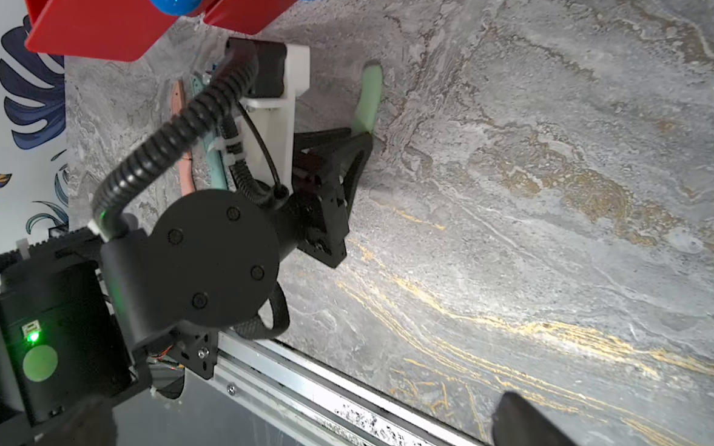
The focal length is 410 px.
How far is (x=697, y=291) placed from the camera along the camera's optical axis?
27.5 centimetres

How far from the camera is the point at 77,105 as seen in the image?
549 millimetres

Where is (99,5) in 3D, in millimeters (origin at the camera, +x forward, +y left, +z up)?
(191, 135, 107)

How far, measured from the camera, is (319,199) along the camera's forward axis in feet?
0.858

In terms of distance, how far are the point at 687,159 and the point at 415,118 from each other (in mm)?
166

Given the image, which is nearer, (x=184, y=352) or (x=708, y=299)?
(x=708, y=299)

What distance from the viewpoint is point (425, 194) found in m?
0.338

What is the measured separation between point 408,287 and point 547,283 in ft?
0.337

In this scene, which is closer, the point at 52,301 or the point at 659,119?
the point at 52,301

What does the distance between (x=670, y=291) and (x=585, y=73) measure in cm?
13.6

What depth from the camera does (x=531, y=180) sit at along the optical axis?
0.992ft

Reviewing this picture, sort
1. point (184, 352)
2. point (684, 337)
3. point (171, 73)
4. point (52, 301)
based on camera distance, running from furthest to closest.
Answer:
point (184, 352), point (171, 73), point (684, 337), point (52, 301)

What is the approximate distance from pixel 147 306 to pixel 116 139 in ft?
1.471

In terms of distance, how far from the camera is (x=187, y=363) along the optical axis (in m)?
0.494

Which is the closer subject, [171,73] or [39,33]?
[39,33]

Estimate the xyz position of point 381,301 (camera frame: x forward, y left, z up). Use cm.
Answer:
(37.1, -1.9, -6.3)

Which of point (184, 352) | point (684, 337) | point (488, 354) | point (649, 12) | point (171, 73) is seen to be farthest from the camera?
point (184, 352)

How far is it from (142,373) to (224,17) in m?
0.269

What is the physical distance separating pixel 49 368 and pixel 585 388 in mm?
329

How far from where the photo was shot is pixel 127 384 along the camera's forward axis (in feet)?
0.661

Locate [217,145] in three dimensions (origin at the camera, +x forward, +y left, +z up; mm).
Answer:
(195, 71, 37)

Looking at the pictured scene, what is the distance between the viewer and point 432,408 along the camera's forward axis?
367 millimetres

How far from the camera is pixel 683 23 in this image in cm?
25.3
